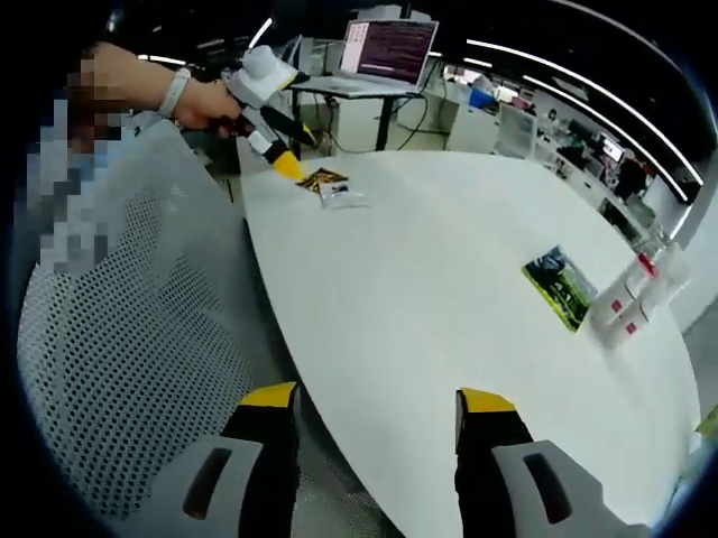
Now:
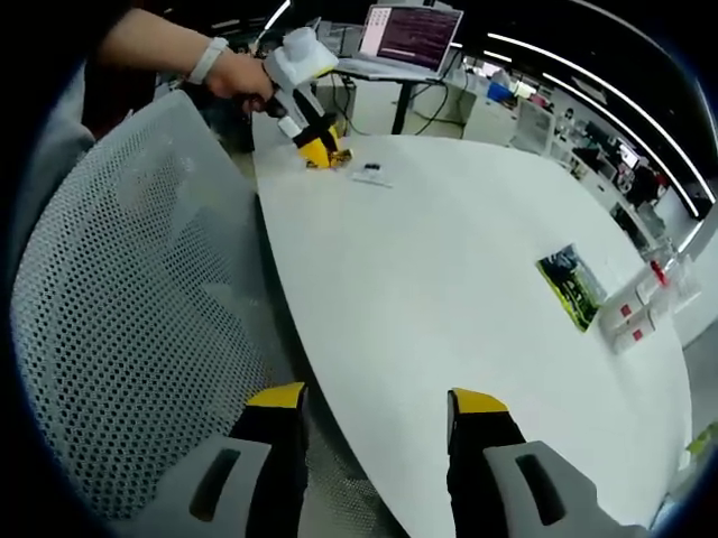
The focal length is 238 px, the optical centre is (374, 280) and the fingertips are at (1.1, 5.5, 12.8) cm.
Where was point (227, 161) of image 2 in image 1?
[214, 186]
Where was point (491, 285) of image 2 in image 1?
[477, 293]
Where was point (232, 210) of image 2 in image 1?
[222, 233]
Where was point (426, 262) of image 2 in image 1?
[411, 275]
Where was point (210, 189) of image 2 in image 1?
[198, 214]
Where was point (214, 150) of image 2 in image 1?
[201, 176]
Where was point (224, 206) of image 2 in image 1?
[214, 230]
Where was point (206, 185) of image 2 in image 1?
[195, 210]
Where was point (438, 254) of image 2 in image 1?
[422, 266]
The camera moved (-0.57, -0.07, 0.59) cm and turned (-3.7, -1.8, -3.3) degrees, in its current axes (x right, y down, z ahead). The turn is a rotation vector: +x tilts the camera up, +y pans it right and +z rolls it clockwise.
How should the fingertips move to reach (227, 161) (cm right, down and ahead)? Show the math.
Match in image 1: (214, 186)
Lens distortion: too large to triangulate
Estimated depth ≈ 20.4 cm
Right of the camera ≈ -16.5 cm
Down from the camera ≈ -13.3 cm
From the fingertips = (right, down, depth) - fingertips = (-16.5, -13.3, 20.4) - (1.1, 5.5, 12.8) = (-17.6, -18.8, 7.6) cm
Between the fingers? no
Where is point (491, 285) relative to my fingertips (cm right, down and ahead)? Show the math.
Match in image 1: (477, 293)
Lens distortion: small
With the camera's turn undone = (477, 293) rotated by (3.7, 1.8, 3.3) degrees = (485, 284)
Parallax in x = 485 - 491 = -6 px, too small to triangulate
Estimated depth ≈ 22.6 cm
Right of the camera ≈ 12.2 cm
Down from the camera ≈ 0.5 cm
From the fingertips = (right, down, depth) - fingertips = (12.2, 0.5, 22.6) - (1.1, 5.5, 12.8) = (11.1, -5.0, 9.8) cm
Between the fingers? no
